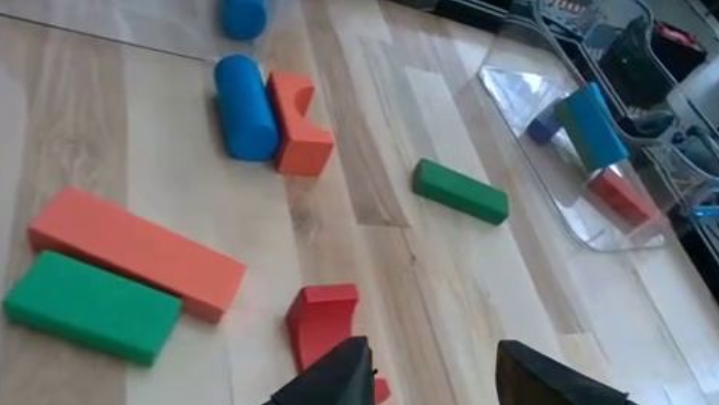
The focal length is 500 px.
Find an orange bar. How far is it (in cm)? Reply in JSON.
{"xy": [137, 247], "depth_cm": 22.7}
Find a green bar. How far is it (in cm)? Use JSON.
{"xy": [93, 306], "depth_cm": 20.5}
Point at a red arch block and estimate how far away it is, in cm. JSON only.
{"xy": [325, 323], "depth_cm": 24.6}
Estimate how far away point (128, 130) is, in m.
0.28
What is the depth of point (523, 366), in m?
0.09
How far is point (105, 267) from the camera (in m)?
0.22
